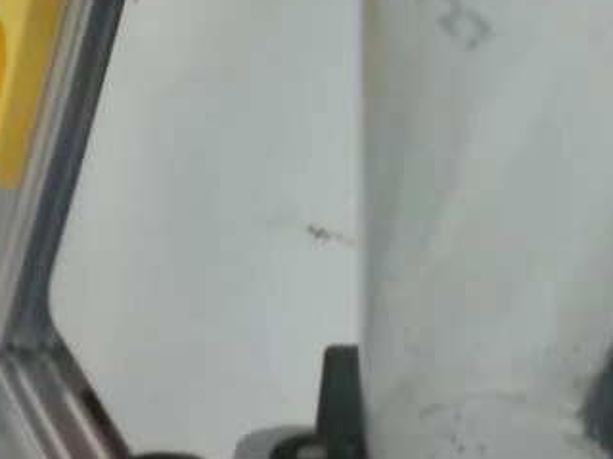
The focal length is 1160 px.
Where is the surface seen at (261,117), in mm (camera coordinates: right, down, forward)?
(-24, -60, 621)

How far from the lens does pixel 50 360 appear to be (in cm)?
100.9

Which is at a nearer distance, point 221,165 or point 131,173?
point 221,165

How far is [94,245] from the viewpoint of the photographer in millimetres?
782

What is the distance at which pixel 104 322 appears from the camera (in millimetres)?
768

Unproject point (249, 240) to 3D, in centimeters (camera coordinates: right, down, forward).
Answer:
(-3.1, 0.6, 62.8)

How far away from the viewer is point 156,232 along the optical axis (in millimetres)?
714

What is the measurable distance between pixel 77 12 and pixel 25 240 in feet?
0.64

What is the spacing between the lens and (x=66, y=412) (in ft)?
3.15

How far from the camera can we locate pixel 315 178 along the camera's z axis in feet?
1.90

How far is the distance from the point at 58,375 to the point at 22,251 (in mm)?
115

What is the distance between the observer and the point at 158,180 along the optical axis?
2.341ft

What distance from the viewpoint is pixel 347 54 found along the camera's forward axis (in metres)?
0.56

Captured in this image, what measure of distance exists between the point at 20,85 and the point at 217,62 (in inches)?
13.07

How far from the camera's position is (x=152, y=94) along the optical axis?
72.3 centimetres

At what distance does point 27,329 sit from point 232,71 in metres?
0.44

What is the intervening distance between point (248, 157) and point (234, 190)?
0.85 inches

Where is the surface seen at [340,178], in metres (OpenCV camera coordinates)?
(0.016, -0.025, 0.563)

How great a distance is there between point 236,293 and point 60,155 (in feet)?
1.12
